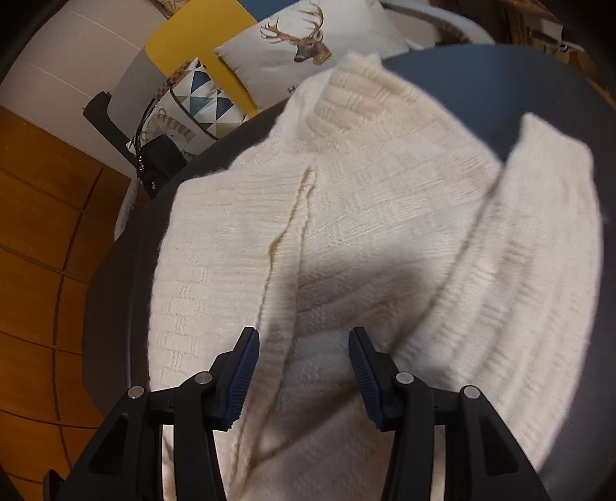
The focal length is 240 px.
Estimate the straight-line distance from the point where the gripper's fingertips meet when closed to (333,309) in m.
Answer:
0.027

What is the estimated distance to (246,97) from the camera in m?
0.629

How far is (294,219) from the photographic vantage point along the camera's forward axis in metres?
0.181

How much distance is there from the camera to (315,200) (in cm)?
18.0

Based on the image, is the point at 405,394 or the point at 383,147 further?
the point at 383,147

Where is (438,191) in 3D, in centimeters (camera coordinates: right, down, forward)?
(9.3, -5.4, 13.7)

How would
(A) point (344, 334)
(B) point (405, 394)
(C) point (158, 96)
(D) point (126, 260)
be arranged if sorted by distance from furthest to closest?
(C) point (158, 96) > (D) point (126, 260) > (A) point (344, 334) > (B) point (405, 394)

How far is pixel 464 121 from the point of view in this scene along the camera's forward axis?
0.469ft

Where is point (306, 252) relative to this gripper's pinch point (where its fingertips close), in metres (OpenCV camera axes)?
(0.002, -0.049, 0.037)

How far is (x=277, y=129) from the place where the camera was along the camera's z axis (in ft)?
0.783

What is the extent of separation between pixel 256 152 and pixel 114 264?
1.763 ft

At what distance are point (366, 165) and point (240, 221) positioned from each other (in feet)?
0.382

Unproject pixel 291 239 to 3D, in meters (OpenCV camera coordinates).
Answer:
(-0.008, -0.023, 0.175)

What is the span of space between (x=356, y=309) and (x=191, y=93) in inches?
31.49

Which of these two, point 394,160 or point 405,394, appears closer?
point 405,394

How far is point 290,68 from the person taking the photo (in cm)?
48.4

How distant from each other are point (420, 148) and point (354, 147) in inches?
2.28

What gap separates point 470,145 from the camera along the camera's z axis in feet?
0.427

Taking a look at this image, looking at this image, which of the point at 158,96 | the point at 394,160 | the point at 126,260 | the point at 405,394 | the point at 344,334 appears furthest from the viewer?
the point at 158,96

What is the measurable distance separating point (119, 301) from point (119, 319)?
0.045m

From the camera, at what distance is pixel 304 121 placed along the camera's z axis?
0.215 meters

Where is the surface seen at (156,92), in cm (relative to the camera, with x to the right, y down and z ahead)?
(-52.7, -64.7, 56.3)

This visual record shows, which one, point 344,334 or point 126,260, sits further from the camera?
point 126,260

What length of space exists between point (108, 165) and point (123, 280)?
1350mm

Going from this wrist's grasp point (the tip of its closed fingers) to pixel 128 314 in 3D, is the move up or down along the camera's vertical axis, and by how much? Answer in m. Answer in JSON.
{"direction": "down", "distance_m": 0.042}

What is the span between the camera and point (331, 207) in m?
0.172

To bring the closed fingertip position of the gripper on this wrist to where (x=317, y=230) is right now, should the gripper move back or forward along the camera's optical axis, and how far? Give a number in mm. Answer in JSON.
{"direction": "forward", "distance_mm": 40}
